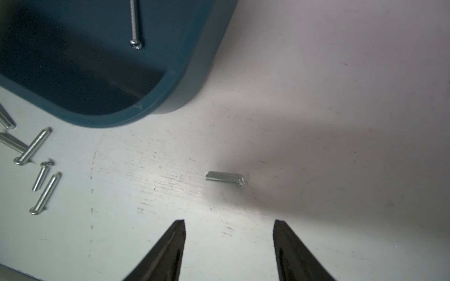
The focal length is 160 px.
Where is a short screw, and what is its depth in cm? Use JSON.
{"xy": [225, 179], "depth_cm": 13.5}
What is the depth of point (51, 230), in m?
0.162
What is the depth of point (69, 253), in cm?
16.2
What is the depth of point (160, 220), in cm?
14.8
